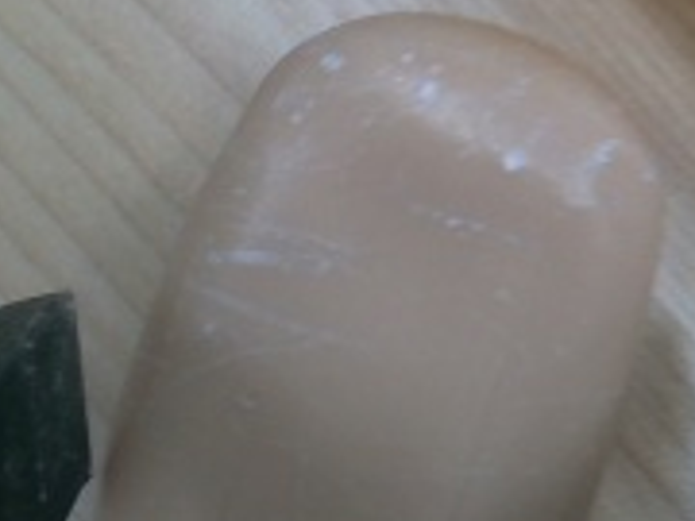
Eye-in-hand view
Q1. Checking: how far is the pale beige soap-shaped bar at column 388, row 310 from my camera right now (centimetres)? Format: JSON
A1. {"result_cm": 10}

Q2. Which is the far one, the spot at column 71, row 140 or the spot at column 496, row 337? Format: JSON
A2. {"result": "spot at column 71, row 140"}

Q3. Compare the depth of the spot at column 403, row 21 and the spot at column 206, row 94; which is closer to the camera? Format: JSON
A3. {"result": "spot at column 403, row 21"}

Q4. distance the spot at column 71, row 140 and the spot at column 654, row 113
Use centimetres. Format: JSON
A4. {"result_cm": 8}

Q5. How far away from the viewer does the spot at column 608, row 28 sit (centimetres)? Format: JSON
A5. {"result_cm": 12}

Q6. How far does the spot at column 654, row 113 lie from the point of view of this shot (centimetres)? Format: JSON
A6. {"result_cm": 12}

Q7. Estimate depth: the spot at column 183, row 372. Use centimetres. Format: JSON
A7. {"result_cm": 10}

